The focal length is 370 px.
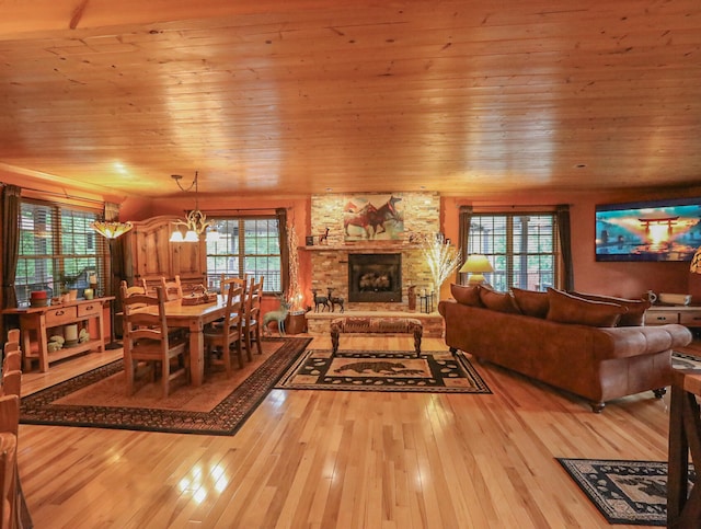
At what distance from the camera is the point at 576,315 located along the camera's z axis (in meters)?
3.38

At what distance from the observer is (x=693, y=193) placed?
240 inches

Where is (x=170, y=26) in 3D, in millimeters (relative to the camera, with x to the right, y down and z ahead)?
(-889, -1173, 1804)

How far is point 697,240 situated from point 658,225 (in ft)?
1.77

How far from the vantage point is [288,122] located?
124 inches

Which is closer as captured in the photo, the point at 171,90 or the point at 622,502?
the point at 622,502

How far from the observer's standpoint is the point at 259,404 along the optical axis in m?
3.40

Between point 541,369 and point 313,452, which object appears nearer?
point 313,452

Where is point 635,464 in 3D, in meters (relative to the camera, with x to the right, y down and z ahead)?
(1.88, 1.32, 2.40)

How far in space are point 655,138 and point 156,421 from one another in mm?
5381

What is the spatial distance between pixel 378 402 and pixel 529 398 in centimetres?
148

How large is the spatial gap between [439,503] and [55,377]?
451 cm

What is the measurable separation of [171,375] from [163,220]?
361 cm

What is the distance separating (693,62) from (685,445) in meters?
2.18

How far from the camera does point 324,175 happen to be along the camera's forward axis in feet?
17.4

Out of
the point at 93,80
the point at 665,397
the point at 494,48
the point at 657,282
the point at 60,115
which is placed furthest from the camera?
the point at 657,282

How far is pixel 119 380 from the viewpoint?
411cm

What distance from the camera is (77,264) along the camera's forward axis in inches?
222

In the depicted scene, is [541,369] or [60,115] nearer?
[60,115]

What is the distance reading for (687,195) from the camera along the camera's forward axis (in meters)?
6.17

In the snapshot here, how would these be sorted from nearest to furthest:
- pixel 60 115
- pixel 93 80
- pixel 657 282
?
pixel 93 80 < pixel 60 115 < pixel 657 282

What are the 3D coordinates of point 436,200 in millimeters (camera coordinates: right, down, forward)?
(1583, -1169, 6727)

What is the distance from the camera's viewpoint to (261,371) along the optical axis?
14.3 ft
